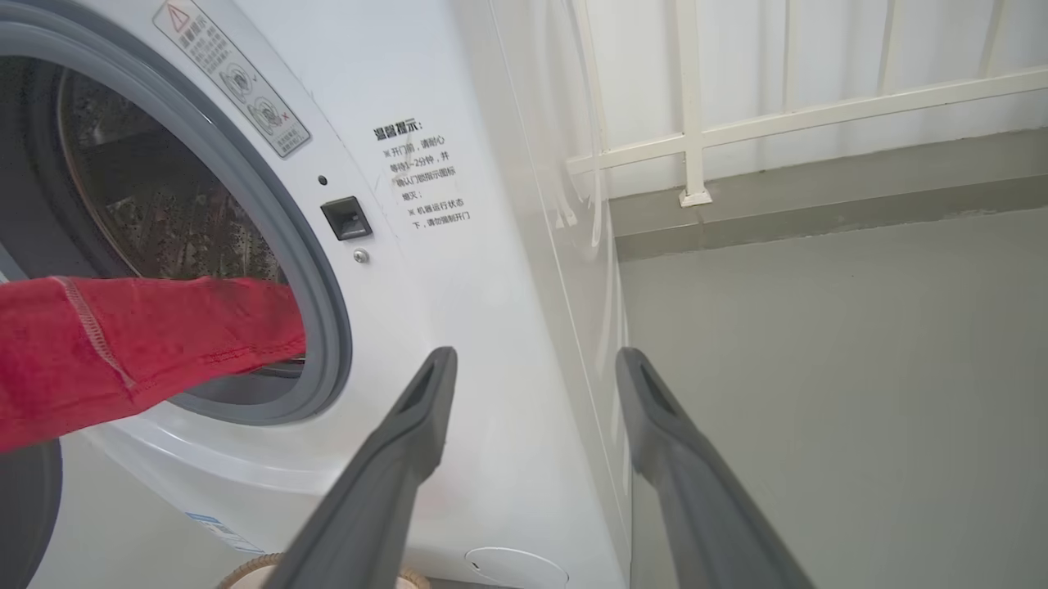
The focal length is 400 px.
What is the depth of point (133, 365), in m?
0.223
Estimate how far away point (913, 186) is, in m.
0.776
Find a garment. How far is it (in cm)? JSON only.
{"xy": [146, 343], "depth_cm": 23.1}
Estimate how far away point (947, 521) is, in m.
0.372
